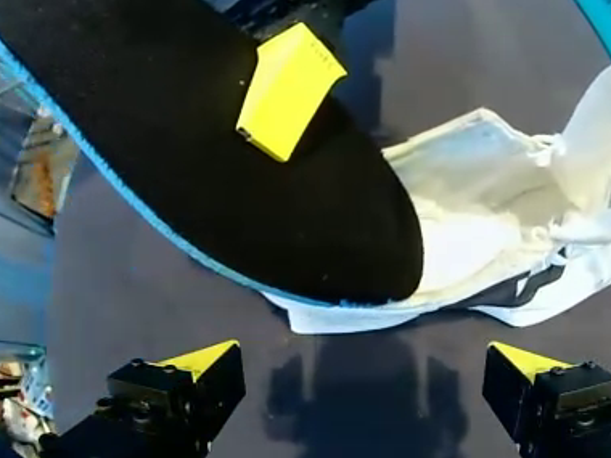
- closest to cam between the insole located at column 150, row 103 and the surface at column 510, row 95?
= insole located at column 150, row 103
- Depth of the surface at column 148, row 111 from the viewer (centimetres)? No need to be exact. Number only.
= 8
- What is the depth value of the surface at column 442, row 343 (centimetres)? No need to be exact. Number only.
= 21
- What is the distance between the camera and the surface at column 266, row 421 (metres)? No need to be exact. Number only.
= 0.21
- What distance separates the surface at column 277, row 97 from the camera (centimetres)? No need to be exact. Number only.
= 10
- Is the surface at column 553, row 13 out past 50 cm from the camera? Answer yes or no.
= no
